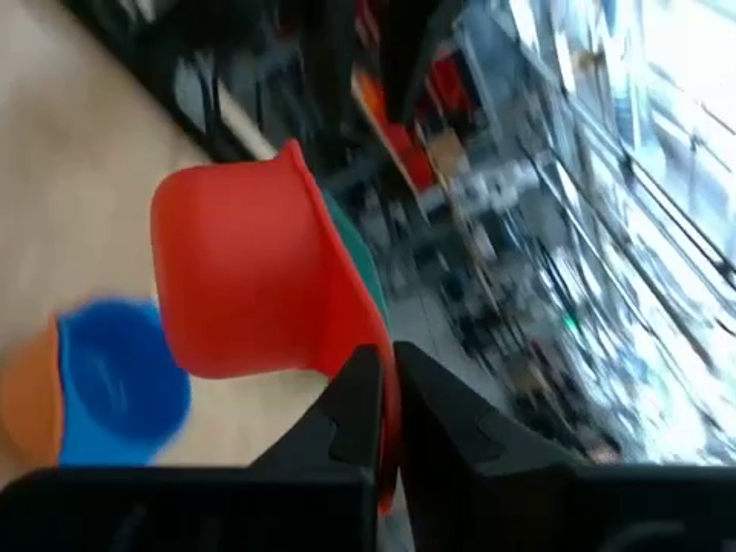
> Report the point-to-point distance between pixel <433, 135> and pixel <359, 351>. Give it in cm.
396.9
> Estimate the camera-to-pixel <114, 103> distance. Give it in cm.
41.2
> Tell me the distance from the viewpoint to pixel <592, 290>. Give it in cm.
461.3
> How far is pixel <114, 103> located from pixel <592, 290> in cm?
476.2
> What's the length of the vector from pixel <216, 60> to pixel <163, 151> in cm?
10.8
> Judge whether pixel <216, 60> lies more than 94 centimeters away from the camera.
no
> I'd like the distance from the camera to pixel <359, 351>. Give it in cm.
10.0
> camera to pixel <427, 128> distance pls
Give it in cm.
409.8
